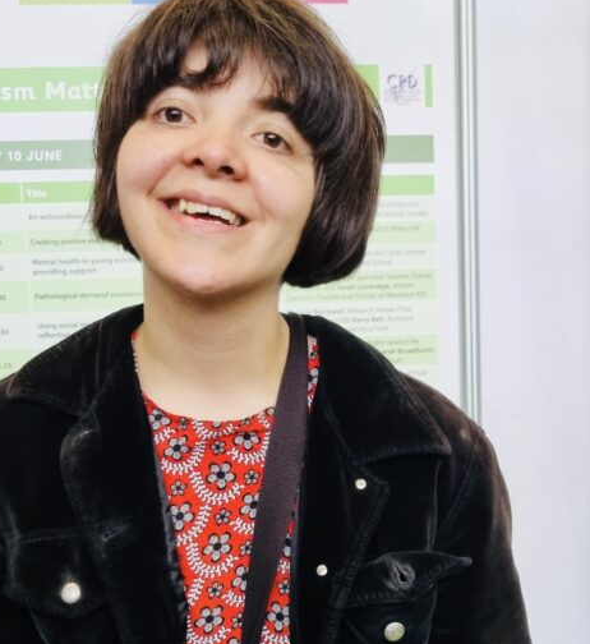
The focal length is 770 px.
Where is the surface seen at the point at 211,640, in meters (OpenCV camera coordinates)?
(-0.09, 0.33, 0.78)

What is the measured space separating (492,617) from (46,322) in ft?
3.51

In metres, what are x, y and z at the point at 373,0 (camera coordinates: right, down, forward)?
(0.15, -0.62, 1.51)

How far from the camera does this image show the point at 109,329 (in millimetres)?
871

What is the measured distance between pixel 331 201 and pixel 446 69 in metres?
0.78

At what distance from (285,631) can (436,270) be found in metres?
0.92

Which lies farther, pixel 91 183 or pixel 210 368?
pixel 91 183

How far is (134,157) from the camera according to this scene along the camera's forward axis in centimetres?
78

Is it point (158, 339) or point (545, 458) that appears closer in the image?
point (158, 339)

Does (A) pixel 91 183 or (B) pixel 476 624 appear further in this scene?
(A) pixel 91 183

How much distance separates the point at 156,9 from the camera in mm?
832

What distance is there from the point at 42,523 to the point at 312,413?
0.98 ft

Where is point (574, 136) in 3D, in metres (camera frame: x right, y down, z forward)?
(0.55, -0.36, 1.49)

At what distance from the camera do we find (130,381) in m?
0.82

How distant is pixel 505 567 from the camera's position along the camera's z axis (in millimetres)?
866

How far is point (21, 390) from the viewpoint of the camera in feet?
2.67

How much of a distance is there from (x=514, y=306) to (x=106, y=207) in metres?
0.91

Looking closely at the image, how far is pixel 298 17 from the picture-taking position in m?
0.82

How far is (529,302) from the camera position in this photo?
4.99ft

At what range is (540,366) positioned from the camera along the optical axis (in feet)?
5.02

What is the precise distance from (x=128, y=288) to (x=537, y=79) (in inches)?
35.5
